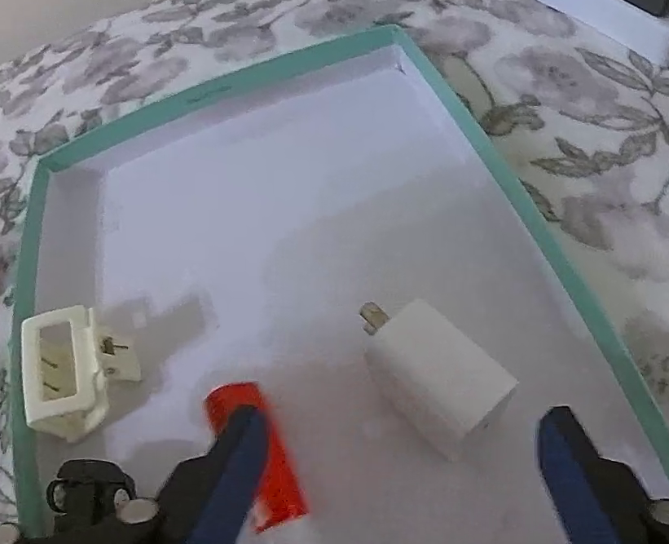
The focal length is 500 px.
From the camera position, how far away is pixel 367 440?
0.575 ft

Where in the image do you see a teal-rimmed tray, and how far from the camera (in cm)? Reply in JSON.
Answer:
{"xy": [389, 207], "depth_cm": 23.0}

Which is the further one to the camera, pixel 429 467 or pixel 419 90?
pixel 419 90

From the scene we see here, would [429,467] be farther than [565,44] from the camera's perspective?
No

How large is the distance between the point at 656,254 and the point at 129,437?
9.72 inches

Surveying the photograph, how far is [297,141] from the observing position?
266mm

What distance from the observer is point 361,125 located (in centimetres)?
26.4

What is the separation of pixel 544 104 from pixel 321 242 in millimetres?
151

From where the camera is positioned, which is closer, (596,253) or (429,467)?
(429,467)

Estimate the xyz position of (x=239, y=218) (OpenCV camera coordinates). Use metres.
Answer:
(-0.047, -0.026, 0.243)

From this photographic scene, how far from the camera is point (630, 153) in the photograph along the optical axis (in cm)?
22.8

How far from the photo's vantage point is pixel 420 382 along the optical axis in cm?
14.2

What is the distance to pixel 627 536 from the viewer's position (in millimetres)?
61

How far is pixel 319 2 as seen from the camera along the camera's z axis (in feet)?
1.161

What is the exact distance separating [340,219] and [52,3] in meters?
0.456

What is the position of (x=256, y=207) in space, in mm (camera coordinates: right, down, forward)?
(-39, -32, 245)

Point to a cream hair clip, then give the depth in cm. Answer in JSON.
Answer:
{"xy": [64, 373], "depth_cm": 18.8}

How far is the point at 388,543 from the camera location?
155 millimetres

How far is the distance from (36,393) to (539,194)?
0.243 m
